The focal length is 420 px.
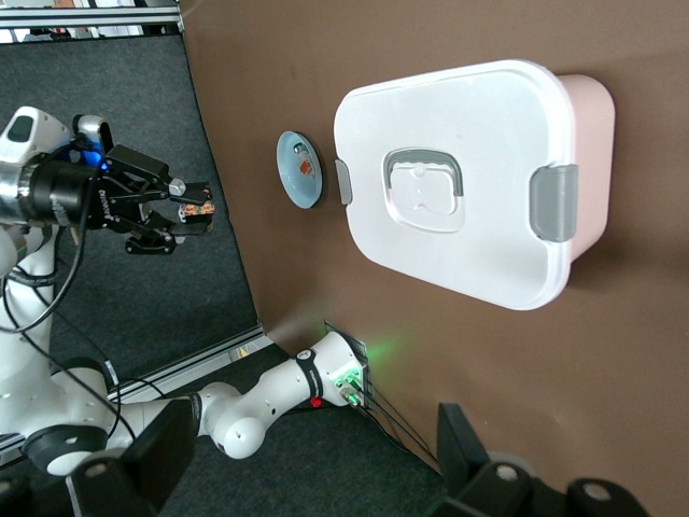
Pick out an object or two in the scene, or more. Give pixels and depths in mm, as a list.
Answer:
- box (463, 206): 435 mm

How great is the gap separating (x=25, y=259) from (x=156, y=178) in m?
0.19

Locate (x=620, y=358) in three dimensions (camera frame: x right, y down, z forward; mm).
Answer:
(337, 120, 509)

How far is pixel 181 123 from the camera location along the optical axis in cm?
145.9

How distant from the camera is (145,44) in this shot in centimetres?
134.7

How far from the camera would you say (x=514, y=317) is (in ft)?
2.05

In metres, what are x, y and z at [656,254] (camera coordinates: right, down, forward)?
(0.329, -0.006, 0.440)

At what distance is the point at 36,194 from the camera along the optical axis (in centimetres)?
42.9

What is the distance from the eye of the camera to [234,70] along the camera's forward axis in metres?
1.14

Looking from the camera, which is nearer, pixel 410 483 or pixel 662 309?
pixel 662 309

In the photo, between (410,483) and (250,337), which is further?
(250,337)

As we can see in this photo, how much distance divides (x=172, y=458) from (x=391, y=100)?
42.6 cm

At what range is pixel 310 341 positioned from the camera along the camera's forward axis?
52.43 inches

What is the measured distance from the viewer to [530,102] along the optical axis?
33.8cm

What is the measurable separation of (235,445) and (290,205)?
601 millimetres

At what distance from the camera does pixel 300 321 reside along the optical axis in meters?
1.35

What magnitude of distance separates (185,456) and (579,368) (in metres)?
0.56

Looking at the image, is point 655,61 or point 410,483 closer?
point 655,61
